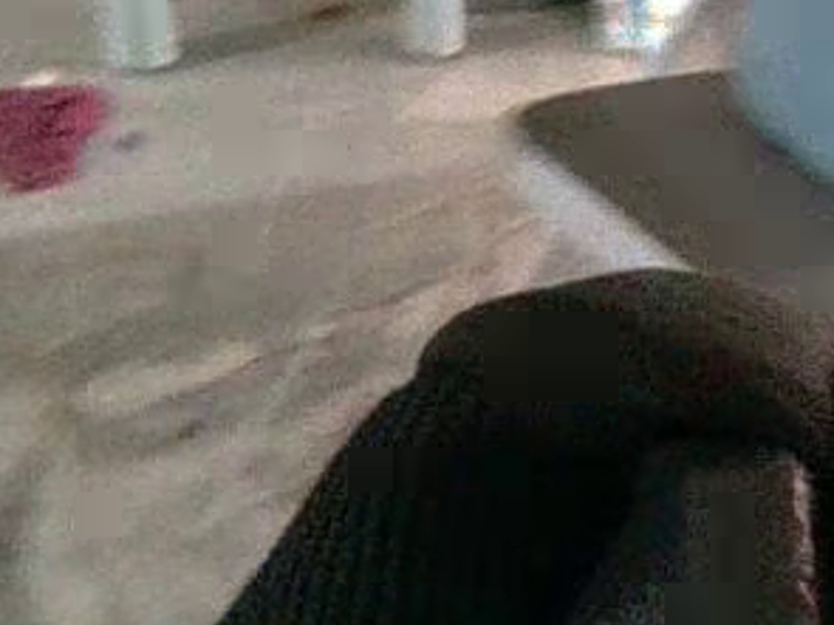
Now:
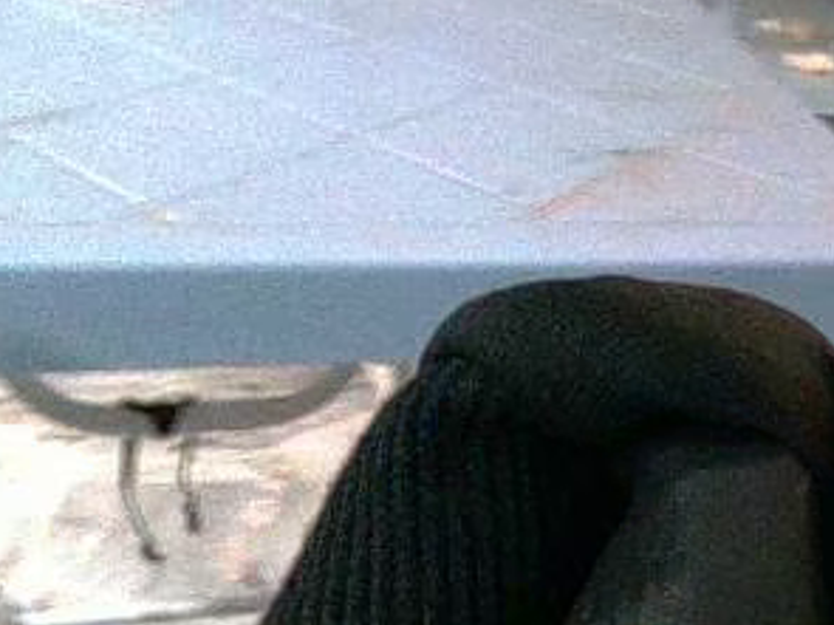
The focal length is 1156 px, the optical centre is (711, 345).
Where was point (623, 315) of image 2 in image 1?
on the gripper
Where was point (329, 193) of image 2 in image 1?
out of view
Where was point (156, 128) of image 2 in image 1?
out of view
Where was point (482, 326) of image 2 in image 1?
on the gripper
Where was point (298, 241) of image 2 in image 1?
out of view
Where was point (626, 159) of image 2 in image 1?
out of view
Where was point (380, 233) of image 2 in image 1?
out of view
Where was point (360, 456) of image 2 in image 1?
on the gripper
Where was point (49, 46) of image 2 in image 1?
out of view
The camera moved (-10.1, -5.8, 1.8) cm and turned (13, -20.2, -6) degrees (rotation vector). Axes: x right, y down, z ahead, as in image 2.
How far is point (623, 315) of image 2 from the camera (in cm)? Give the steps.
Match in image 1: it moves with the camera, so can't triangulate
Estimated depth ≈ 8.4 cm
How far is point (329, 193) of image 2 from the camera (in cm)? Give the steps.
Match in image 1: out of view, so can't triangulate
Estimated depth ≈ 44.3 cm
